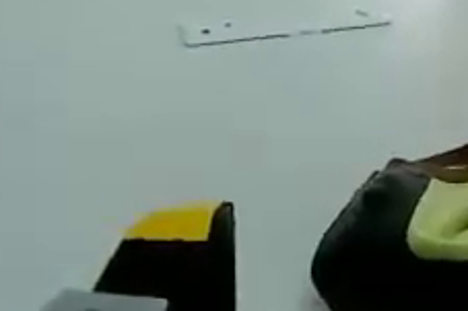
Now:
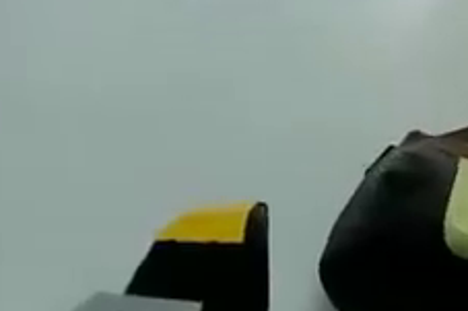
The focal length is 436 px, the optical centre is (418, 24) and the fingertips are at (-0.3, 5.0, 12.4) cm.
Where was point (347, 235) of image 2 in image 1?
[331, 243]
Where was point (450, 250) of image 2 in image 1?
[412, 253]
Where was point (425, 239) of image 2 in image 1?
[394, 245]
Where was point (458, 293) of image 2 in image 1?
[425, 289]
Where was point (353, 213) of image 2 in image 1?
[338, 226]
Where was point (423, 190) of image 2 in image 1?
[393, 205]
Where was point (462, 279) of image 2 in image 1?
[427, 277]
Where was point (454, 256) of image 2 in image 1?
[416, 257]
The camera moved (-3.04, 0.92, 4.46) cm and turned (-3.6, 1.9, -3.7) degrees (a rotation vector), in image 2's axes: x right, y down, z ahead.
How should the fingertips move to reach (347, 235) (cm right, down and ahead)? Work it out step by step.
Match in image 1: (331, 243)
Lens distortion: too large to triangulate
Depth by eye ≈ 17.6 cm
Right of the camera ≈ -3.1 cm
Down from the camera ≈ 9.4 cm
From the fingertips = (right, down, depth) - fingertips = (-3.1, 9.4, 17.6) - (-0.3, 5.0, 12.4) = (-2.8, 4.4, 5.2) cm
Between the fingers? no
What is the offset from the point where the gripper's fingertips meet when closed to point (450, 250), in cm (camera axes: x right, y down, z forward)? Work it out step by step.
Match in image 1: (412, 253)
Lens distortion: too large to triangulate
Depth by eye ≈ 16.8 cm
Right of the camera ≈ 1.4 cm
Down from the camera ≈ 9.6 cm
From the fingertips = (right, down, depth) - fingertips = (1.4, 9.6, 16.8) - (-0.3, 5.0, 12.4) = (1.7, 4.6, 4.4) cm
Between the fingers? no
